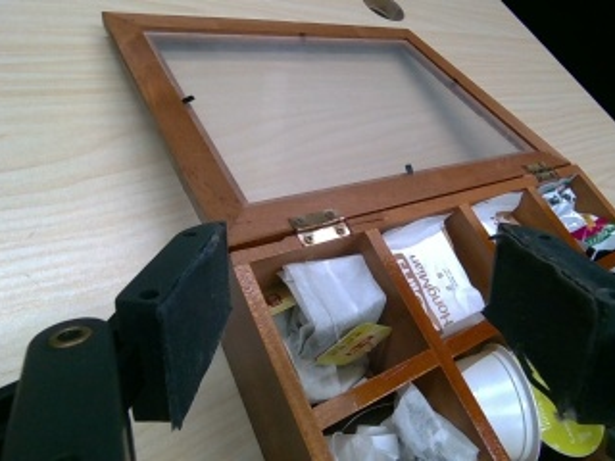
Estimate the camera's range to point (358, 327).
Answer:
0.162 m
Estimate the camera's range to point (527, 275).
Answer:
0.083 m
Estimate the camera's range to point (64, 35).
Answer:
0.255 m
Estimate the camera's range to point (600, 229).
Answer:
0.256 m
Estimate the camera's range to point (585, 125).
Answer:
0.444 m
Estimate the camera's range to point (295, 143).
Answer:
0.262 m
